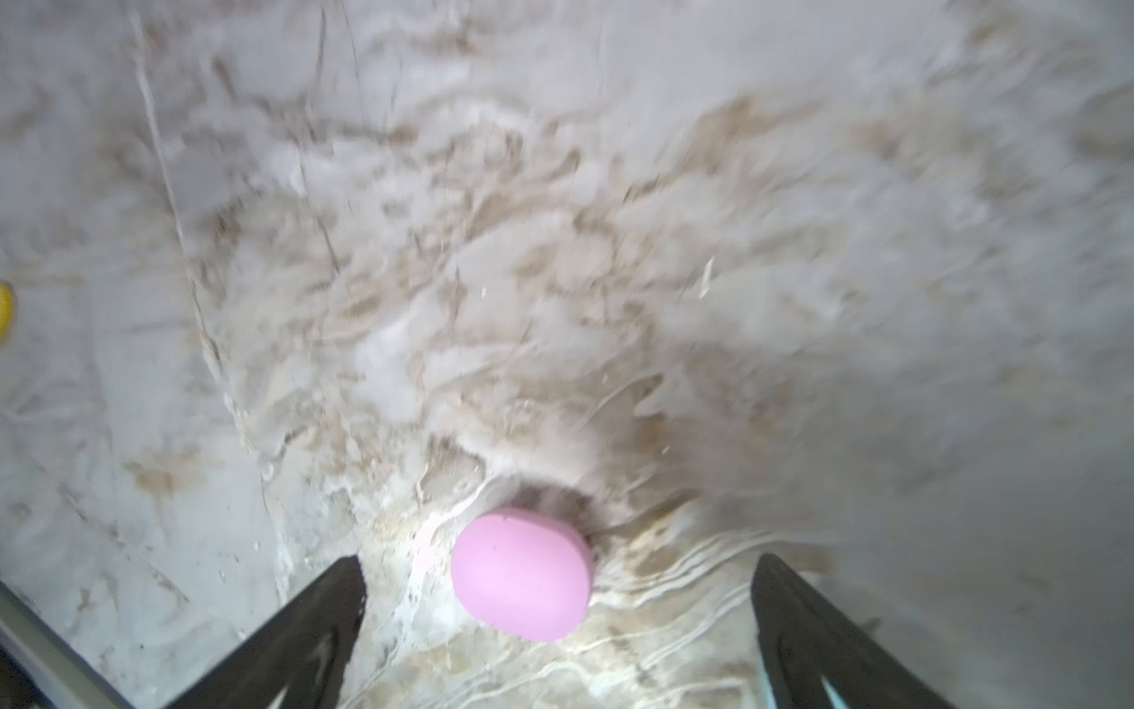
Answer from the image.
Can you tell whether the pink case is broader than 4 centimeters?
yes
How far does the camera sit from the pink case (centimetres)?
16.6 centimeters
